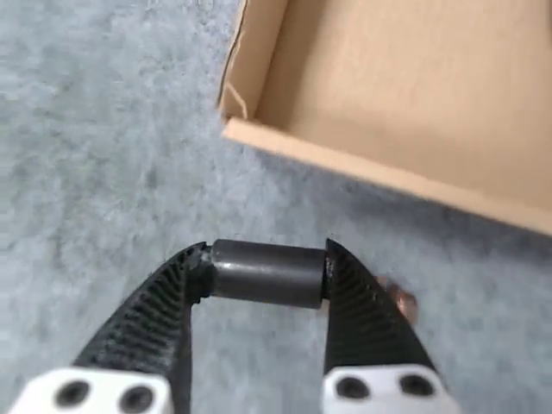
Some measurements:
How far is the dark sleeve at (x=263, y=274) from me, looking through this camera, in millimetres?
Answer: 113 millimetres
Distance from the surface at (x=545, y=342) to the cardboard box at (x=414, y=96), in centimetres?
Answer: 10.3 centimetres
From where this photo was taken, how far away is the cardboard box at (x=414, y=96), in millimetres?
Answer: 141 millimetres
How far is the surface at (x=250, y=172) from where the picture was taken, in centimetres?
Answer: 14.9 centimetres
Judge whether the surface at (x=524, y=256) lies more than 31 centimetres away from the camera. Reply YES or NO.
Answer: NO
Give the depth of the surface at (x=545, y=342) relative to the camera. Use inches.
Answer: 5.7 inches
